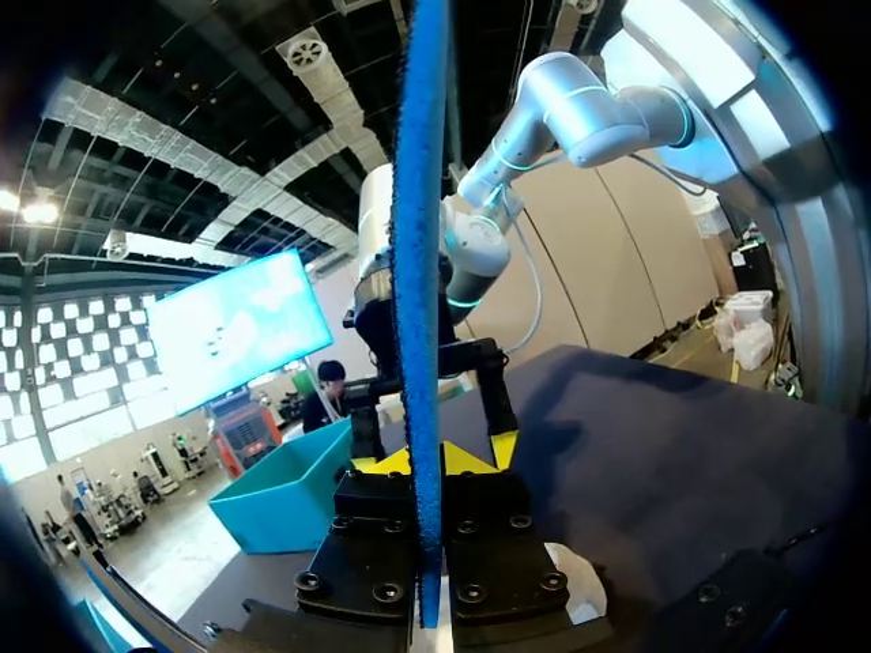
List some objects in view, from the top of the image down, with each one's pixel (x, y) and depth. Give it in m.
- large display screen: [210, 338]; 1.200 m
- red gray machine: [242, 430]; 2.433 m
- yellow object: [504, 444]; 0.189 m
- yellow object: [456, 460]; 0.097 m
- yellow object: [365, 464]; 0.198 m
- teal plastic bin: [283, 504]; 0.359 m

